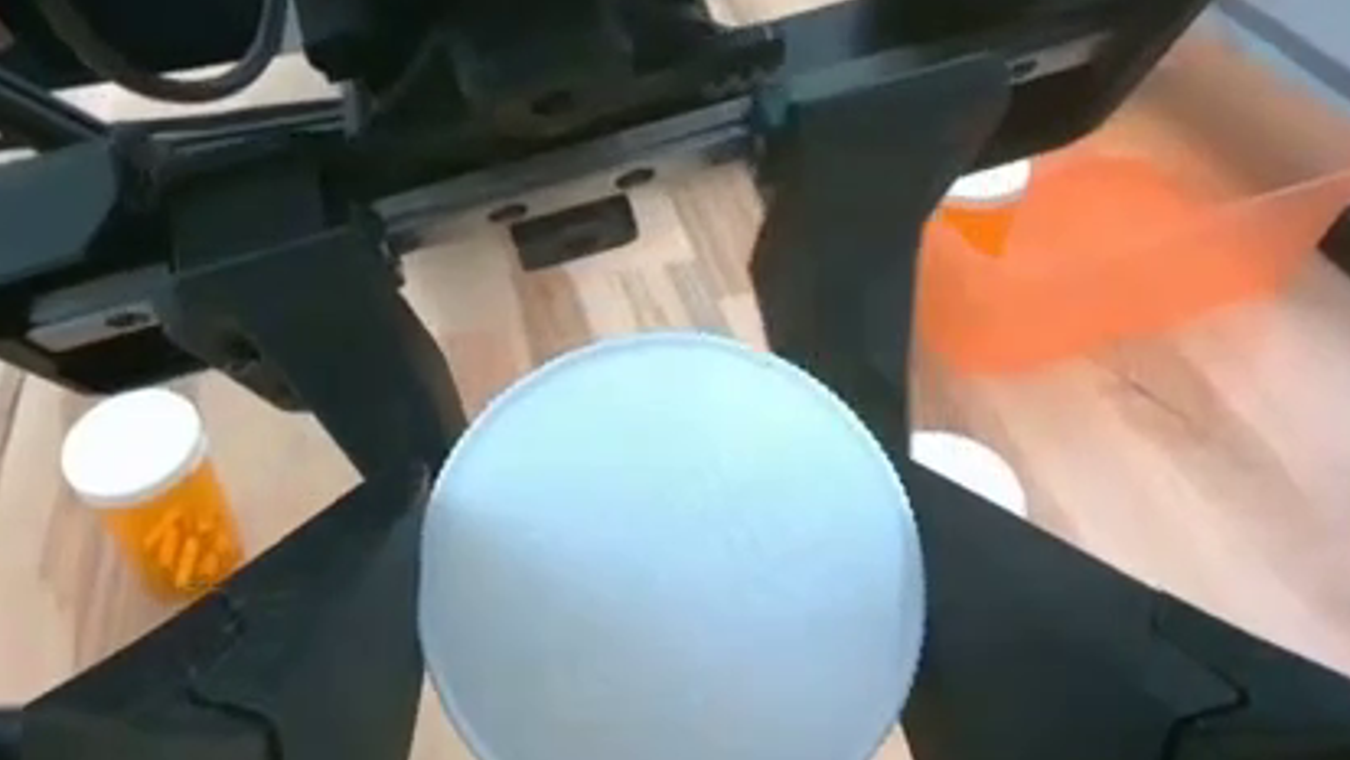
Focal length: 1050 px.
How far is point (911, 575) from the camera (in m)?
0.088
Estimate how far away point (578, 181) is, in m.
0.159
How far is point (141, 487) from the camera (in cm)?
33.4
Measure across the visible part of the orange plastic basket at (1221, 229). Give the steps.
Actual size ≈ 19.6 cm
Edge pixels: (952, 364), (1318, 102)
Size in the image = √((1318 − 952)² + (364 − 102)²) = 450 px
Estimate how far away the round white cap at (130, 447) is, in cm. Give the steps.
Actual size ≈ 4.5 cm
Edge pixels: (66, 480), (197, 414)
Size in the image = √((197 − 66)² + (480 − 414)²) = 147 px
Depth = focal length × actual size ÷ size in the image = 1050 × 4.5 ÷ 147 = 32.1 cm
